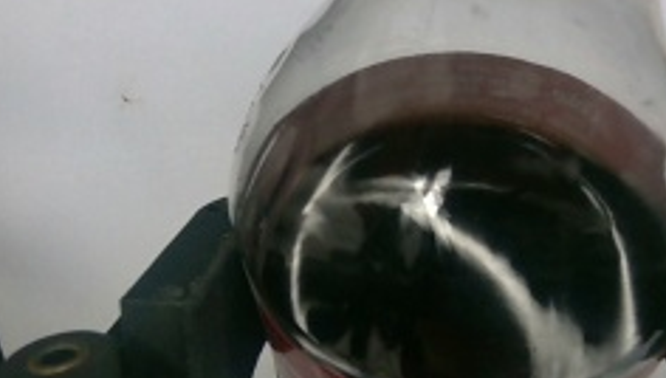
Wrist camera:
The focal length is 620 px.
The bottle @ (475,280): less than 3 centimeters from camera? no
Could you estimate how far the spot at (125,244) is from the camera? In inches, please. It's about 10.0 inches away.
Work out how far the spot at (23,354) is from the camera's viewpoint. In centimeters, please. That's 7.4 centimeters.
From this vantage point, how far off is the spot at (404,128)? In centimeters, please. The spot at (404,128) sits about 6.7 centimeters away.
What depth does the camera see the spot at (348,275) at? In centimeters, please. I'd say 7.0 centimeters.
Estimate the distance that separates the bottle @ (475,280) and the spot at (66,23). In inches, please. Approximately 13.8 inches.
